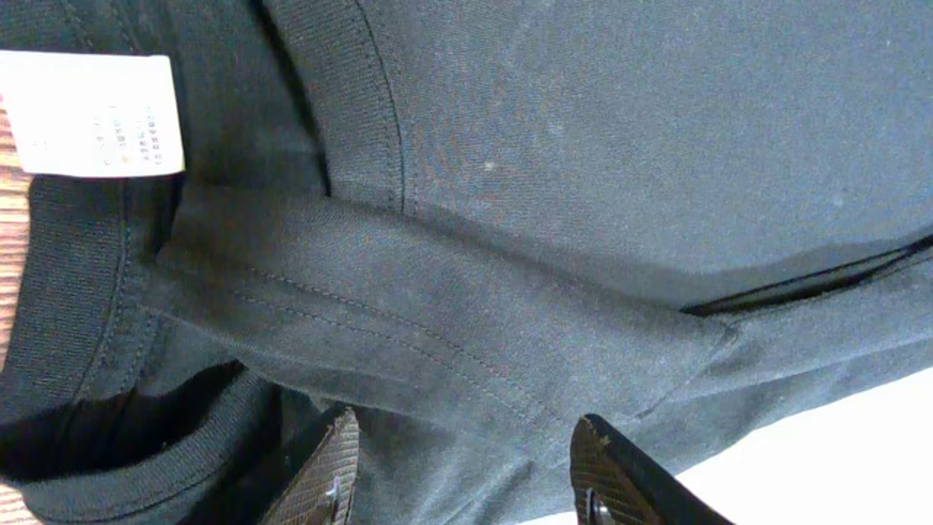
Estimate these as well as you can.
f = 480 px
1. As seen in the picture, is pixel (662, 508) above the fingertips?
No.
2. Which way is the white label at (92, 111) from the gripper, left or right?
Left.
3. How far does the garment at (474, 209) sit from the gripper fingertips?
2.8in.
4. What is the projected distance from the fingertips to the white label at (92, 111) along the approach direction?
1.6in.
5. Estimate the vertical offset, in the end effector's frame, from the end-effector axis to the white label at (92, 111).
2.2in up.
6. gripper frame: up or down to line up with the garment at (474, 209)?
Up.
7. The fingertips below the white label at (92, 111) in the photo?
Yes.
